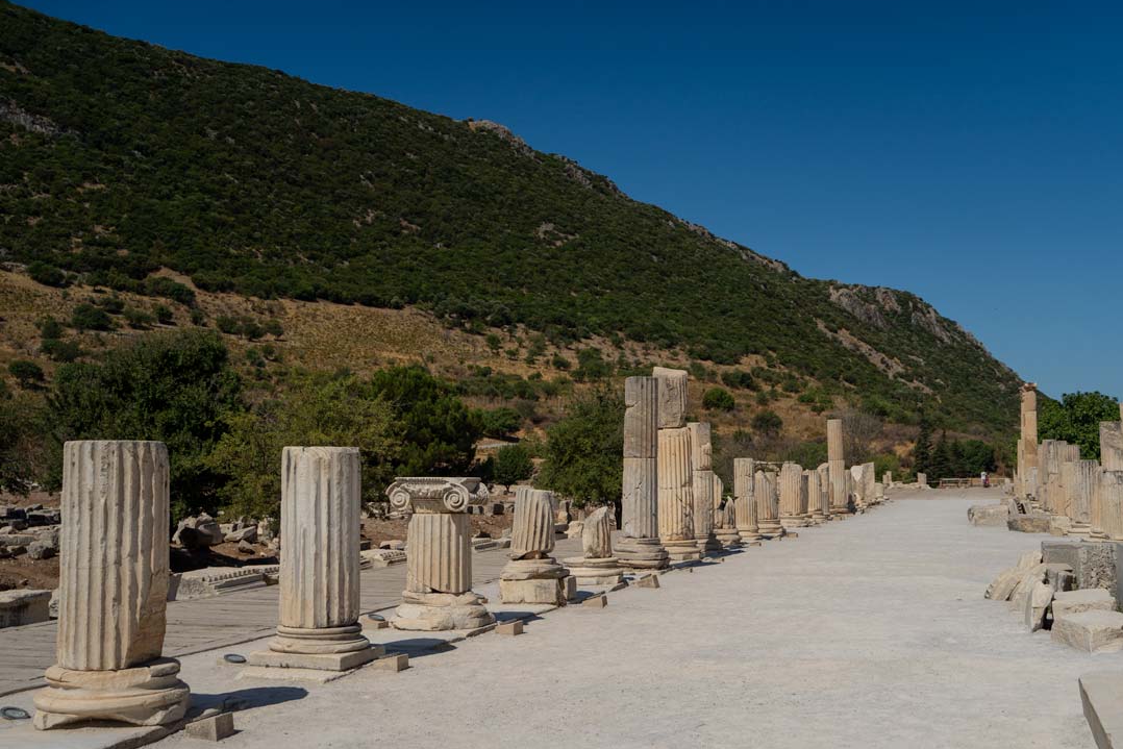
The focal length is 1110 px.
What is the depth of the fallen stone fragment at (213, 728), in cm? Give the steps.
Edge pixels: (186, 734), (234, 720)
True size ≈ 31.6 cm
Size in the image = √((234 − 186)² + (734 − 720)²) = 50 px
Distance = focal length × true size / size in the image = 1110 × 31.6 / 50 = 701.5 cm
